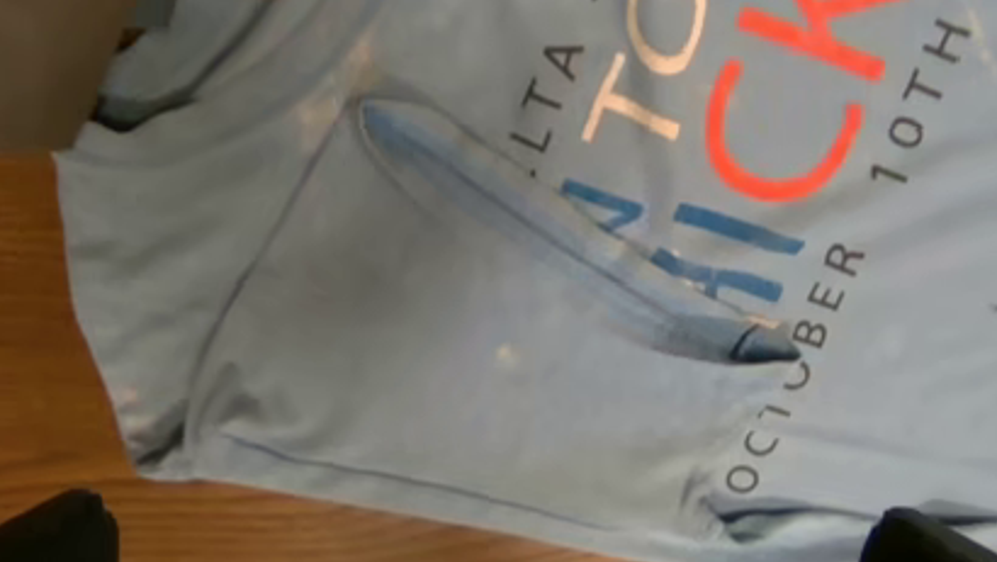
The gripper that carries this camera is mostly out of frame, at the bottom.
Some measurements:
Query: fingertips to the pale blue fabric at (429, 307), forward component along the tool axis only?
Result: about 197 mm
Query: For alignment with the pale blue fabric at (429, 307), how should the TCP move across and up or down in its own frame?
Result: left: 24 mm / down: 80 mm
